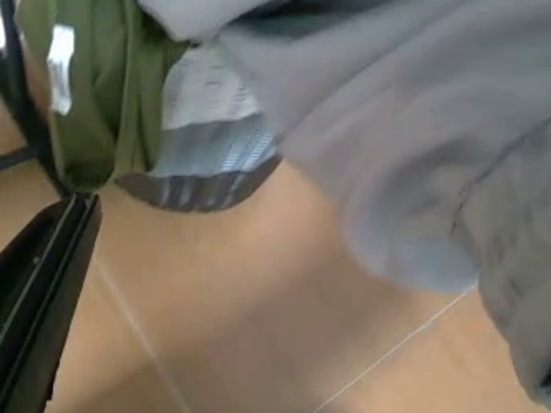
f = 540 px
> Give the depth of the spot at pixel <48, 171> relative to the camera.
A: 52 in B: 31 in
B: 31 in
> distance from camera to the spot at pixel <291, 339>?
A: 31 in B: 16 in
A: 31 in
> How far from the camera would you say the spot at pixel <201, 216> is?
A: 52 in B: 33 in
B: 33 in
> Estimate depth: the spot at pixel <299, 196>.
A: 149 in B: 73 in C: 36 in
C: 36 in
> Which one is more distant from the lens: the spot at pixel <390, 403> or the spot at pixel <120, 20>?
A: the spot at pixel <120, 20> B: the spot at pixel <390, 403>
B: the spot at pixel <390, 403>
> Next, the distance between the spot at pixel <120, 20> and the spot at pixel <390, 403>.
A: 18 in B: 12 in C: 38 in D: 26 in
D: 26 in
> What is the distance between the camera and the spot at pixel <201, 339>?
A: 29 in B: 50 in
A: 29 in
